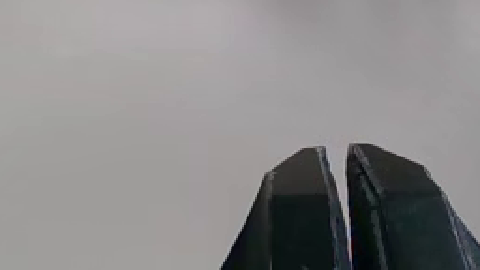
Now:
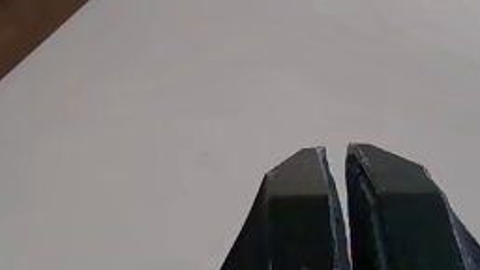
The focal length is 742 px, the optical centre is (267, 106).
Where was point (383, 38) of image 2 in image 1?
[147, 105]
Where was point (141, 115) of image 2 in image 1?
out of view
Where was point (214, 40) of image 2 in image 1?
out of view
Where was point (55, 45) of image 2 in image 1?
out of view
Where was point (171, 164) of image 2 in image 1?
out of view
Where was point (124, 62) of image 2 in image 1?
out of view
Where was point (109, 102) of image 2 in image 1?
out of view
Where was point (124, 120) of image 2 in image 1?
out of view
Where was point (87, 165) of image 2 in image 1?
out of view
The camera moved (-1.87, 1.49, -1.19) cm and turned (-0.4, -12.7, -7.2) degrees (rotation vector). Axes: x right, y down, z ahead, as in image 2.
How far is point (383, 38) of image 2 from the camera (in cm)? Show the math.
Match in image 1: (147, 105)
Lens distortion: small
With the camera's turn undone = (147, 105) rotated by (0.4, 12.7, 7.2) degrees = (314, 95)
Shift in x = 314 - 383 = -69 px
Pixels from centre = 314 - 267 = 47 px
Depth = (focal length * move right - pixels from centre * move ahead) / shift = (742 * (-1.87) - 47 * (-1.19)) / (-69) = (-1387.54 - (-55.93)) / (-69) = -1331.61 / (-69) = 19.3 cm
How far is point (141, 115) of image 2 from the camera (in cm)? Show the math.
Match in image 1: out of view, so can't triangulate
Depth by eye ≈ 16.2 cm
